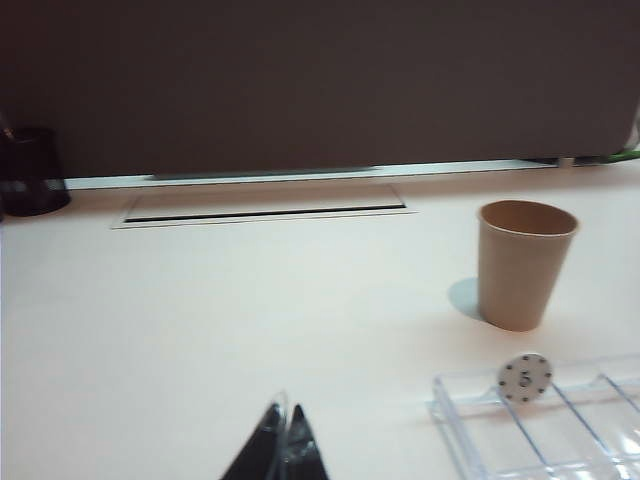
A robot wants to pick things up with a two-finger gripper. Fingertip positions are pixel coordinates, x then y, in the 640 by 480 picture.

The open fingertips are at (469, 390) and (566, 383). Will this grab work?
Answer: Yes

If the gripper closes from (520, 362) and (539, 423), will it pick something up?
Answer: Yes

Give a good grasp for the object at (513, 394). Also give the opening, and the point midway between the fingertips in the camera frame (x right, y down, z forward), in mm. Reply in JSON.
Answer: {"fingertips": [[473, 394], [564, 383]], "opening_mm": 65, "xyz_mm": [128, 99, 305]}

